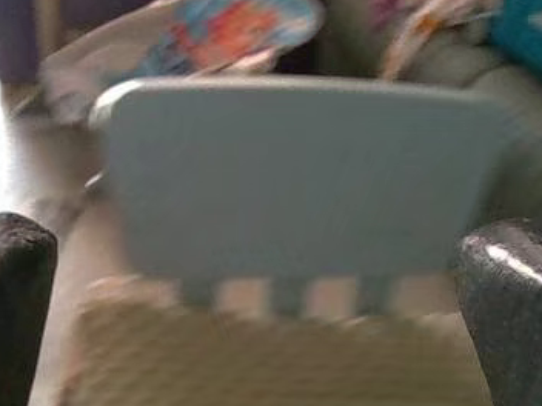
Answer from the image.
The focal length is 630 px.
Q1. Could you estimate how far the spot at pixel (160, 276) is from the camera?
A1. It's 57.5 cm away.

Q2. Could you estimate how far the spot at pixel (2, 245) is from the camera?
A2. It's 8.1 cm away.

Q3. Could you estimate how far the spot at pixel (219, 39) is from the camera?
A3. It's 153.0 cm away.

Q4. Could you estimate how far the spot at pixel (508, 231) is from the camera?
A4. It's 9.4 cm away.

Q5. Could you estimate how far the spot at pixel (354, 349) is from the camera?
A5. It's 59.5 cm away.

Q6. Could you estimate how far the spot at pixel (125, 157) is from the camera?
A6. It's 51.6 cm away.

